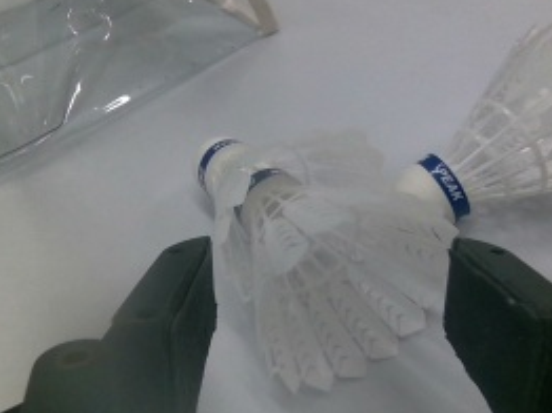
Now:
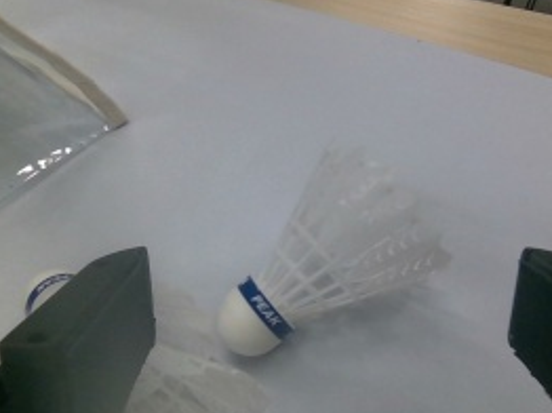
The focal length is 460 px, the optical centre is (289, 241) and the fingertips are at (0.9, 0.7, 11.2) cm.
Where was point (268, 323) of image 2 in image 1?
[450, 197]
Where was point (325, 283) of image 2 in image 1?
[518, 161]
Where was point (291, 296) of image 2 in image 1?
[478, 173]
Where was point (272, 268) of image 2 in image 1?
[460, 144]
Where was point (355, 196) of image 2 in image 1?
out of view
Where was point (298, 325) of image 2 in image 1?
[472, 211]
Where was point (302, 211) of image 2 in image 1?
[500, 87]
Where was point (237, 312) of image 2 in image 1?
[418, 183]
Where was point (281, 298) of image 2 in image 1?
[466, 174]
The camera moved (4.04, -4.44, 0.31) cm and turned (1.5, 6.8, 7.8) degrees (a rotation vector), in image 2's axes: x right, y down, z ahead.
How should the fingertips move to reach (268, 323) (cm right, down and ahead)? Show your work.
Same point in image 1: (450, 197)
Lens distortion: small
Corrected for the turn = (450, 197) rotated by (-1.5, -6.8, -7.8) degrees = (384, 193)
Shift in y = 193 - 323 = -130 px
Pixels from centre = 193 - 241 = -48 px
Depth = (focal length * move down - pixels from centre * move ahead) / shift = (460 * (-4.44) - (-48) * 0.31) / (-130) = (-2042.4 - (-14.88)) / (-130) = -2027.52 / (-130) = 15.6 cm
Right of the camera = (x - centre x) * depth / focal length = (268 - 289) * 15.6 / 460 = -0.7 cm
Down from the camera = (y - centre y) * depth / focal length = (323 - 241) * 15.6 / 460 = 2.8 cm
Offset = (right, down, depth) - fingertips = (-0.7, 2.8, 15.6) - (0.9, 0.7, 11.2) = (-1.6, 2.1, 4.4) cm
Between the fingers? no
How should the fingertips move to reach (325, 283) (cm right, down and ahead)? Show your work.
Same point in image 1: (518, 161)
Lens distortion: small
Corrected for the turn = (518, 161) rotated by (-1.5, -6.8, -7.8) degrees = (441, 152)
Shift in y = 152 - 283 = -131 px
Pixels from centre = 152 - 241 = -89 px
Depth = (focal length * move down - pixels from centre * move ahead) / shift = (460 * (-4.44) - (-89) * 0.31) / (-131) = (-2042.4 - (-27.59)) / (-131) = -2014.81 / (-131) = 15.4 cm
Right of the camera = (x - centre x) * depth / focal length = (325 - 289) * 15.4 / 460 = 1.2 cm
Down from the camera = (y - centre y) * depth / focal length = (283 - 241) * 15.4 / 460 = 1.4 cm
Offset = (right, down, depth) - fingertips = (1.2, 1.4, 15.4) - (0.9, 0.7, 11.2) = (0.3, 0.7, 4.2) cm
Between the fingers? no
